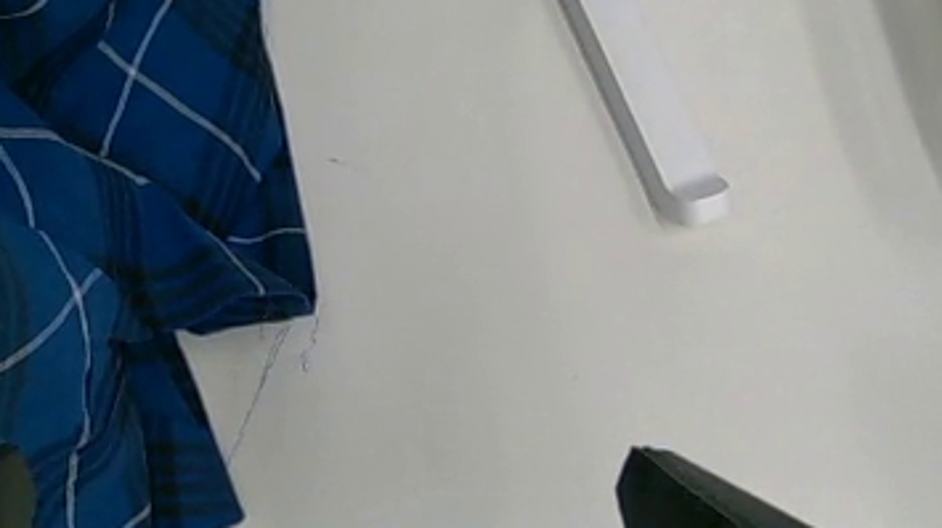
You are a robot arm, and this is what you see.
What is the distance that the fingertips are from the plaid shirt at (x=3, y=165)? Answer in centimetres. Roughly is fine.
about 19 centimetres

